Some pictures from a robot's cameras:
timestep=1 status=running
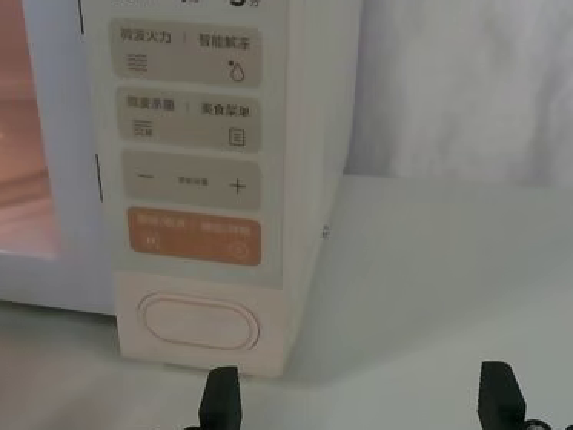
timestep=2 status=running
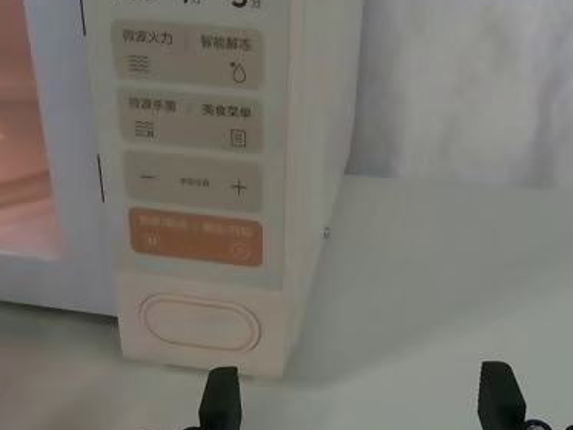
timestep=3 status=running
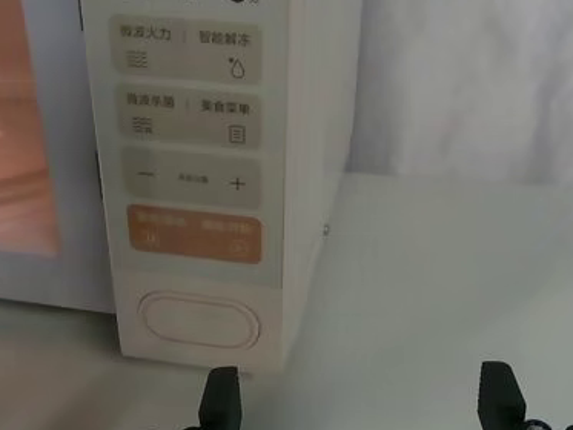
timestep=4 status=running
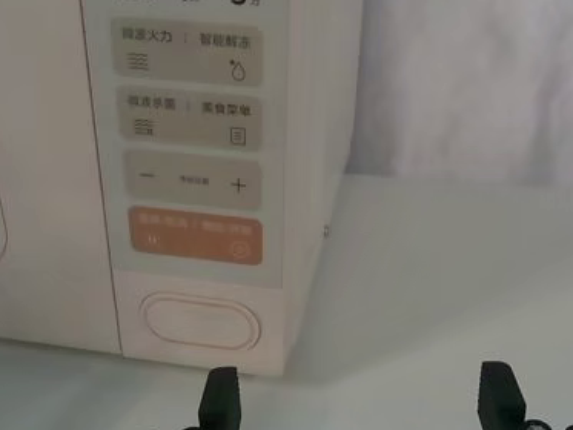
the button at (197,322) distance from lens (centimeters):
28.6
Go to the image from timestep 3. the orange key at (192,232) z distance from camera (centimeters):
26.2
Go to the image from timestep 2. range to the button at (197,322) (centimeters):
28.6
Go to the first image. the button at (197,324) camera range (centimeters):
28.7
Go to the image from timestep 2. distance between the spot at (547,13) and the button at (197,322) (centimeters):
43.0
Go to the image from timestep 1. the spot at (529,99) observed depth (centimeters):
55.6
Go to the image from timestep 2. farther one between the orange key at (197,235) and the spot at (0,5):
spot at (0,5)
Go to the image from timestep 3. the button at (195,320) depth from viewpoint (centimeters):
28.6
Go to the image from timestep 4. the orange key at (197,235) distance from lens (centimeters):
26.4
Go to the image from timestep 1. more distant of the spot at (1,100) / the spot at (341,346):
spot at (1,100)
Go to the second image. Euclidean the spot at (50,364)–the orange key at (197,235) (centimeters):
11.9
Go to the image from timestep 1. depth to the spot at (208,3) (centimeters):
21.6
